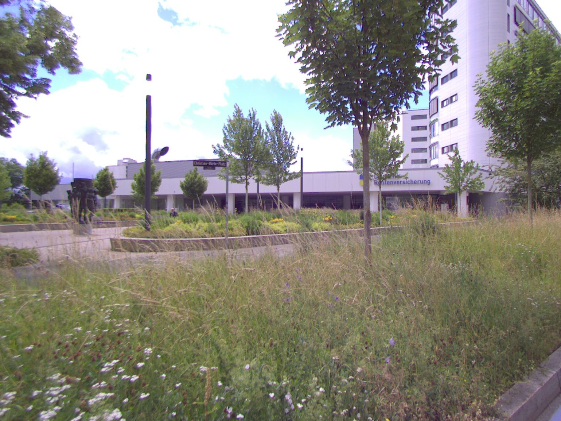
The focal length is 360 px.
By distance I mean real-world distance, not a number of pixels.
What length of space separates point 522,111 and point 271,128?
1493cm

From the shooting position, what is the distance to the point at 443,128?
51027 millimetres

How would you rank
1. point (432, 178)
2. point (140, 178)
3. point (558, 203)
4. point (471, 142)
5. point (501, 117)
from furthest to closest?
point (471, 142)
point (432, 178)
point (140, 178)
point (558, 203)
point (501, 117)

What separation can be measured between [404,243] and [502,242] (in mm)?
2003

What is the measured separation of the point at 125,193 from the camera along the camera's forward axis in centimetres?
5567

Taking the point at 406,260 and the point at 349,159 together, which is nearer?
the point at 406,260

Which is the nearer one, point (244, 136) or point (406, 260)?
point (406, 260)

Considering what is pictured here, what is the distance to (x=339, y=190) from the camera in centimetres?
4537

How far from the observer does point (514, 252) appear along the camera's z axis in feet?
21.6

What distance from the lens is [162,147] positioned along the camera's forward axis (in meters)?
67.3

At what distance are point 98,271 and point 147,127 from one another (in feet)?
22.9

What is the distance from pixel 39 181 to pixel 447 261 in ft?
111

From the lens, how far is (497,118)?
1148 centimetres

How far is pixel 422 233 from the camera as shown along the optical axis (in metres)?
8.61

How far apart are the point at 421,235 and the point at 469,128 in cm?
4378

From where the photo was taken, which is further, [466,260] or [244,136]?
[244,136]

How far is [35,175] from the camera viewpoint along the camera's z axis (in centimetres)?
3158

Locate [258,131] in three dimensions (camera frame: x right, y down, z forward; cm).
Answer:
(-120, -421, 1999)

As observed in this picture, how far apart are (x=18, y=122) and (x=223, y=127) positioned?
34.5ft

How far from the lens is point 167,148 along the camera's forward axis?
67.2 meters

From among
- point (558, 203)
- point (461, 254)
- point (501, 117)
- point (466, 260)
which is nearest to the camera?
point (466, 260)

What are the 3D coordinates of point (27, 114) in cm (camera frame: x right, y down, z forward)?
(-817, -299, 1214)

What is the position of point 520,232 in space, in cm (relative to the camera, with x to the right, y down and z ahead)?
(492, 44, 718)
